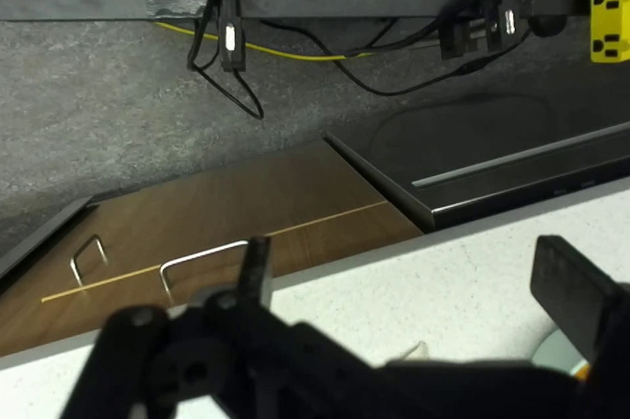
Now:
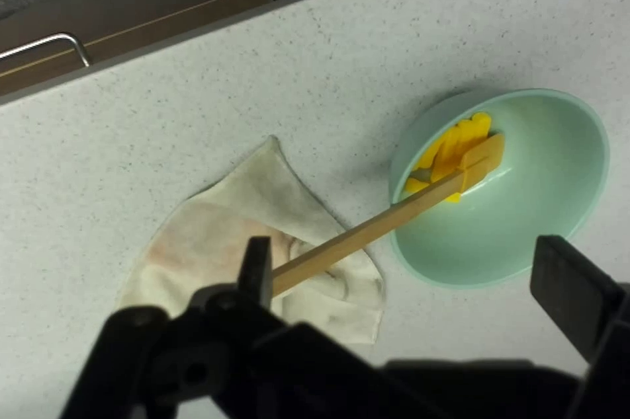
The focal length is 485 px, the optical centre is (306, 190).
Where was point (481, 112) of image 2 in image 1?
hidden
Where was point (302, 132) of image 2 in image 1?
[447, 339]
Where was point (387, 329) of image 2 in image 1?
out of view
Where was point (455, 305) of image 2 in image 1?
out of view
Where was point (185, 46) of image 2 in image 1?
[365, 269]
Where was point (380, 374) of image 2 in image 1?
on the gripper
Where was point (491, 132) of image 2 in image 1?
hidden
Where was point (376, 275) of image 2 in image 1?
out of view
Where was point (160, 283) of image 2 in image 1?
out of view
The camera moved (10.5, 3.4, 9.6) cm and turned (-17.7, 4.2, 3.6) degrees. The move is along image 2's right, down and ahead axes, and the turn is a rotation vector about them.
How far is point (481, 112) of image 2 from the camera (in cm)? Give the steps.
In image 1: hidden, so can't triangulate
Estimated depth ≈ 39.4 cm
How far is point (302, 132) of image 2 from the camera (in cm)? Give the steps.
In image 1: (447, 339)
Lens distortion: small
Corrected for the turn = (447, 339) rotated by (17.7, -4.2, -3.6) degrees = (408, 176)
Parallax in x = 408 - 302 = 106 px
Pixels from centre = 408 - 306 = 102 px
Depth = (focal length · move right - pixels from centre · move ahead) / parallax = (485 · 10.5 - 102 · 9.6) / 106 = (5092.5 - 979.2) / 106 = 4113.3 / 106 = 38.8 cm
